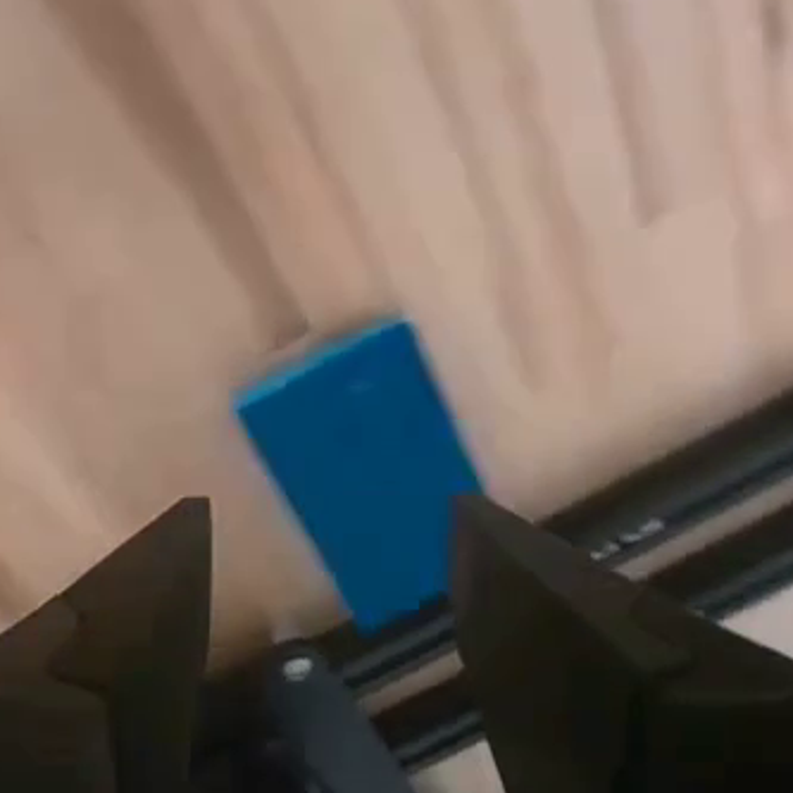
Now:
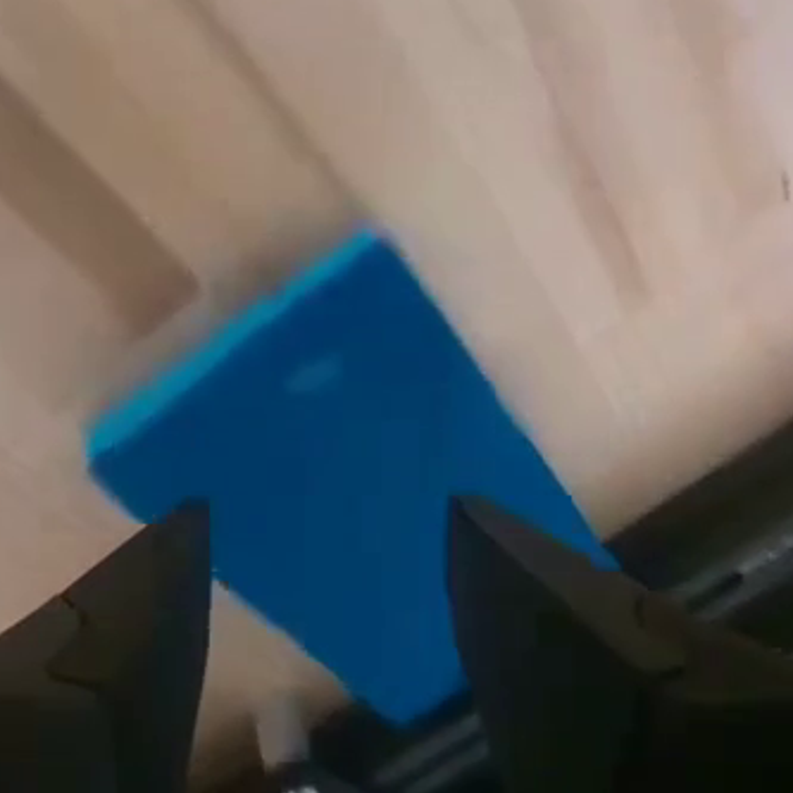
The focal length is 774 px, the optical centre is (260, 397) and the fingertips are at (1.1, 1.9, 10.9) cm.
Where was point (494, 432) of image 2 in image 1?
[448, 454]
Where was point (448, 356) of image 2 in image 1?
[428, 402]
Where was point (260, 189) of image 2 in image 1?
[345, 277]
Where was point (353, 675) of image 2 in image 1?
[347, 584]
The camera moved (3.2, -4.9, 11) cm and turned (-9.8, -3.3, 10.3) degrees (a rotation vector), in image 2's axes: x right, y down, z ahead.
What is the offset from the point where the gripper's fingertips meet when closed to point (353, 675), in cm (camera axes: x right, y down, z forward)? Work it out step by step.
Match in image 1: (347, 584)
Lens distortion: small
Without the rotation = (347, 584) rotated by (9.8, 3.3, -10.3) degrees = (410, 428)
Parallax in y = 428 - 675 = -247 px
Pixels from centre = 428 - 397 = 31 px
Depth = (focal length * move down - pixels from centre * move ahead) / parallax = (774 * (-4.9) - 31 * 11) / (-247) = (-3792.6 - 341) / (-247) = -4133.6 / (-247) = 16.7 cm
Right of the camera = (x - centre x) * depth / focal length = (353 - 260) * 16.7 / 774 = 2.0 cm
Down from the camera = (y - centre y) * depth / focal length = (675 - 397) * 16.7 / 774 = 6.0 cm
From the fingertips = (right, down, depth) - fingertips = (2.0, 6.0, 16.7) - (1.1, 1.9, 10.9) = (0.9, 4.1, 5.8) cm
Between the fingers? no
